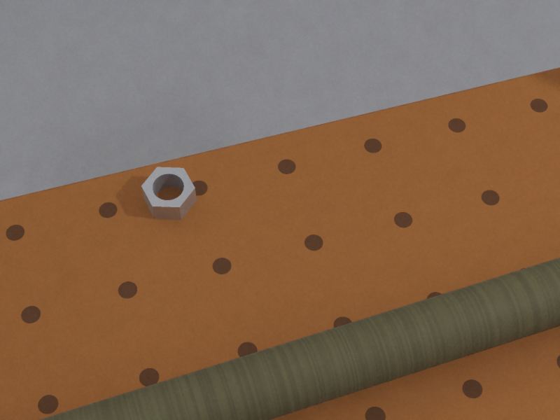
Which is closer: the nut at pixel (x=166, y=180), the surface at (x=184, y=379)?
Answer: The surface at (x=184, y=379)
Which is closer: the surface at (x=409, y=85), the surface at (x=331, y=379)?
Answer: The surface at (x=331, y=379)
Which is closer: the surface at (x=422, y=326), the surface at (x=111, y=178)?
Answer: The surface at (x=422, y=326)
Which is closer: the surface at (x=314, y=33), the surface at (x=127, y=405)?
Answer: The surface at (x=127, y=405)
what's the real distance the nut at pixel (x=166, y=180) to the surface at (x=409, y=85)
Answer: 119.4 centimetres
